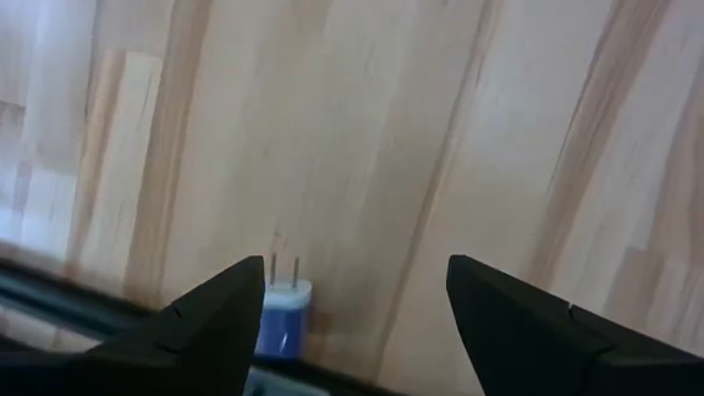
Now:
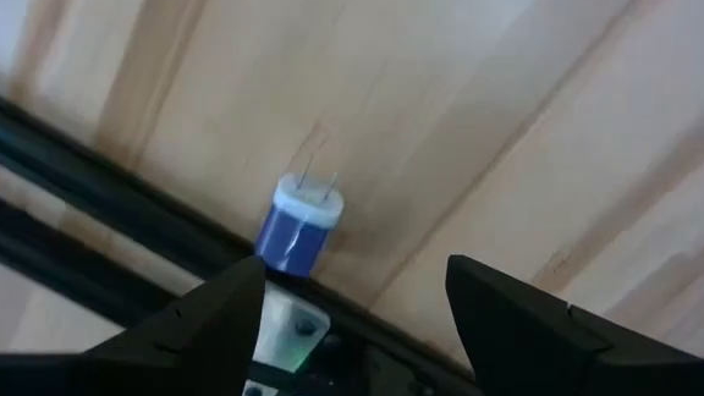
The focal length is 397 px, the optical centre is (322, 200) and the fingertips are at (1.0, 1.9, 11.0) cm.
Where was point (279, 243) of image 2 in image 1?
[267, 334]
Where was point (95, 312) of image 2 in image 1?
out of view
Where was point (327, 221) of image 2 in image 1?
[298, 303]
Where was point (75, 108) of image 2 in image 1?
[108, 270]
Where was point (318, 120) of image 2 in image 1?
[276, 229]
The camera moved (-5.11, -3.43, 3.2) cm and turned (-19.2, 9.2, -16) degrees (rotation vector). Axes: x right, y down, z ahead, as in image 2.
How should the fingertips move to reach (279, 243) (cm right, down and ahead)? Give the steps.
Match in image 1: (267, 334)
Lens distortion: small
Corrected for the turn = (267, 334) rotated by (19.2, -9.2, 16) degrees = (188, 171)
Disparity in x = 188 − 279 = -91 px
Pixels from centre = 188 − 322 = -134 px
Depth = (focal length × move right − pixels from centre × move ahead) / disparity = (397 × (-5.11) − (-134) × 3.2) / (-91) = (-2028.67 − (-428.8)) / (-91) = -1599.87 / (-91) = 17.6 cm
Right of the camera = (x − centre x) × depth / focal length = (279 − 322) × 17.6 / 397 = -1.9 cm
Down from the camera = (y − centre y) × depth / focal length = (243 − 200) × 17.6 / 397 = 1.9 cm
From the fingertips = (right, down, depth) − fingertips = (-1.9, 1.9, 17.6) − (1.0, 1.9, 11.0) = (-2.9, 0.0, 6.6) cm
Is that point where the fingertips would close? no
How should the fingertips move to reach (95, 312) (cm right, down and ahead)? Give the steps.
Match in image 1: out of view, so can't triangulate
Depth ≈ 20.1 cm
Right of the camera = (x − centre x) × depth / focal length = (95 − 322) × 20.1 / 397 = -11.5 cm
Down from the camera = (y − centre y) × depth / focal length = (312 − 200) × 20.1 / 397 = 5.7 cm
From the fingertips = (right, down, depth) − fingertips = (-11.5, 5.7, 20.1) − (1.0, 1.9, 11.0) = (-12.5, 3.8, 9.1) cm
Is that point where the fingertips would close? no
